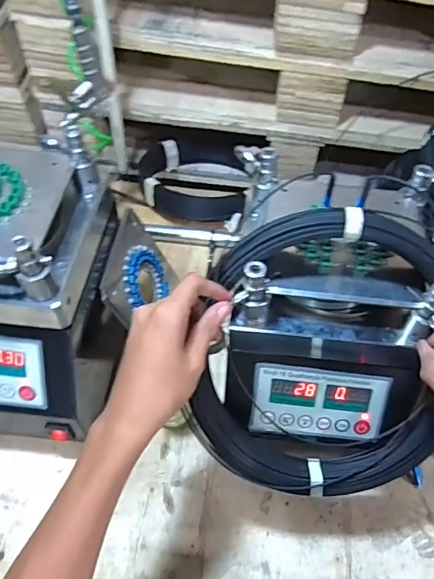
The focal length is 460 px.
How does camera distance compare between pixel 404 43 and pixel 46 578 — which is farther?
pixel 404 43

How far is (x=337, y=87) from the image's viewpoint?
92.3cm

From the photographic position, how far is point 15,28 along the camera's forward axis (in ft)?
3.209

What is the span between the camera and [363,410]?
503 millimetres

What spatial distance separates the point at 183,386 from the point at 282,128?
0.743 m

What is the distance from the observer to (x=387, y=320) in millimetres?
507

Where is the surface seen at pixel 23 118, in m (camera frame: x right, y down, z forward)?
(-0.392, -0.329, 1.108)

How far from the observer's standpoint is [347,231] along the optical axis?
1.418ft

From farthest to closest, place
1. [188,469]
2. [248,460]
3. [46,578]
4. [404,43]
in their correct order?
[404,43]
[188,469]
[248,460]
[46,578]

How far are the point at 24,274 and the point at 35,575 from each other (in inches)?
11.01

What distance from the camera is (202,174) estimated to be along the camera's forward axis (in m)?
1.132

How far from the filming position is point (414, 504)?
566mm

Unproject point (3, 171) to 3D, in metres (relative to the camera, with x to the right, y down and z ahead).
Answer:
(-0.230, -0.116, 0.574)

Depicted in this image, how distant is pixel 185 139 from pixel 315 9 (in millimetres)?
390

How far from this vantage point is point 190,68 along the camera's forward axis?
1141mm

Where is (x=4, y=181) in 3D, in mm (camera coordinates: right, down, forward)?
(-225, -103, 561)

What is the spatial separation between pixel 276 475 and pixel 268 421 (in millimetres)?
65

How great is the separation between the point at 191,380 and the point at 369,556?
0.369 meters

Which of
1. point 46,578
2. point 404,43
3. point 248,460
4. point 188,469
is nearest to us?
point 46,578

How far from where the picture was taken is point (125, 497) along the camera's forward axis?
0.586m

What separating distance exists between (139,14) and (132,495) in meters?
0.819

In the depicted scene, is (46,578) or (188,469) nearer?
(46,578)
